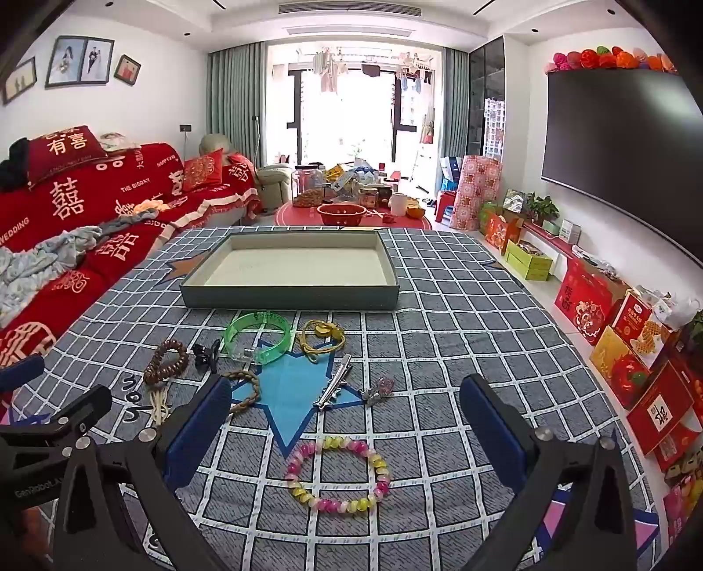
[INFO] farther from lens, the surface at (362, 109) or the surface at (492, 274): the surface at (362, 109)
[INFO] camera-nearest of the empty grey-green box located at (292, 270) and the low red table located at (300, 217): the empty grey-green box
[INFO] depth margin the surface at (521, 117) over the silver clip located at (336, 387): 1.6 meters
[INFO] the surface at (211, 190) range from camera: 1.7 meters
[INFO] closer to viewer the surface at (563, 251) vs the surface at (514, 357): the surface at (514, 357)
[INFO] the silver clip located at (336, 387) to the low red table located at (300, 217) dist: 1.0 meters
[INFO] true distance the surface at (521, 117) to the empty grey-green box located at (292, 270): 2.9 meters
